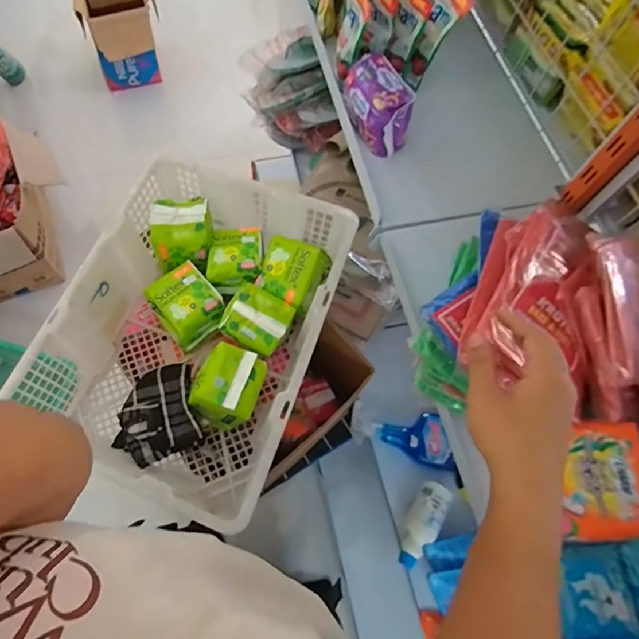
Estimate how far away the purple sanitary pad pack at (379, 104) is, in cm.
64.6
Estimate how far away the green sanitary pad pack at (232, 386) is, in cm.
66.3
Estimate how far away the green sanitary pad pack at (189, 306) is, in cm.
73.0
